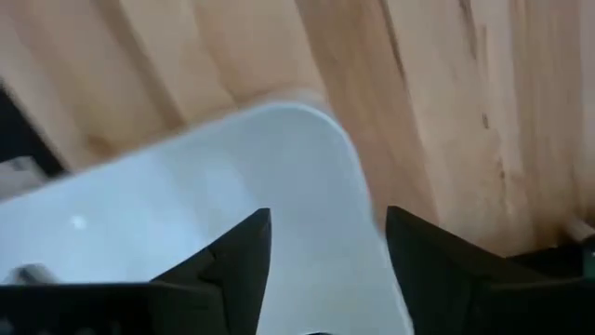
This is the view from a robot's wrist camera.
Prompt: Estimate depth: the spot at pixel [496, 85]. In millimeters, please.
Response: approx. 166 mm

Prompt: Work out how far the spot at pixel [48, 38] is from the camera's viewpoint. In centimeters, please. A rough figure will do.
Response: approx. 17 cm

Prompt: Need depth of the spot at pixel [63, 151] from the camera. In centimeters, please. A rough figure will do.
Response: approx. 20 cm

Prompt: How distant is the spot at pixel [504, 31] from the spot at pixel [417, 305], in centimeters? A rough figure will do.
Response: approx. 15 cm

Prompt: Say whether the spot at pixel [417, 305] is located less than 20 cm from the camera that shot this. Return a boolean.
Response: true

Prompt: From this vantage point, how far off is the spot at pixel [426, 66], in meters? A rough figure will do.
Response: approx. 0.16 m

